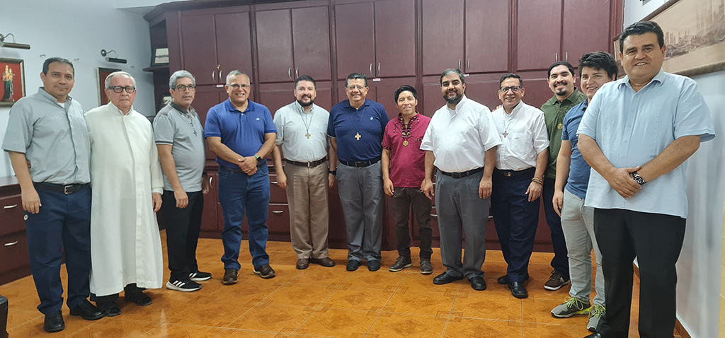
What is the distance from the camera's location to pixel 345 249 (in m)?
4.78

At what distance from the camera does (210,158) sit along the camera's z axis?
17.1 ft

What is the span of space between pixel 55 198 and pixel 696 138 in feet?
11.0

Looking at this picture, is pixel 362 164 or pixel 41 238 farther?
pixel 362 164

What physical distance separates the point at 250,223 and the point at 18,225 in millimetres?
1989

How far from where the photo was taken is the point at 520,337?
8.50 feet

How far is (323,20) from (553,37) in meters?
2.23

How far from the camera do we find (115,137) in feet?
10.0

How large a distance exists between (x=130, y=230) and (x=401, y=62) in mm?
2842

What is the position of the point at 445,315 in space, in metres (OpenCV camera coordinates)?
(0.52, 0.92, 2.95)

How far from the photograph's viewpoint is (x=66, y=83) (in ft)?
9.46

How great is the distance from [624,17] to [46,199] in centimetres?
458

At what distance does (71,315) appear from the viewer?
122 inches

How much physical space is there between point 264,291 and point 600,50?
358 centimetres

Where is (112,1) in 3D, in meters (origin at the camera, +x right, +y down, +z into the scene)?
(-2.97, -2.00, 5.57)

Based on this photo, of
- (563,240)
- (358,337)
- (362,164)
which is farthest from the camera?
(362,164)

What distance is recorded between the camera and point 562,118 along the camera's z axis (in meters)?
3.18

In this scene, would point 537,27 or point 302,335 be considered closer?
point 302,335

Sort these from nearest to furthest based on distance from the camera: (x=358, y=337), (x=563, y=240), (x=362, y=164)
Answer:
(x=358, y=337) → (x=563, y=240) → (x=362, y=164)

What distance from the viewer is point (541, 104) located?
435 centimetres

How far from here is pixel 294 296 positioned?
3.37m

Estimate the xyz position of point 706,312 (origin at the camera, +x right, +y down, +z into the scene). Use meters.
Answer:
(1.60, 0.67, 2.18)

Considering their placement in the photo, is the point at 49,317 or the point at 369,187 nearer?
the point at 49,317
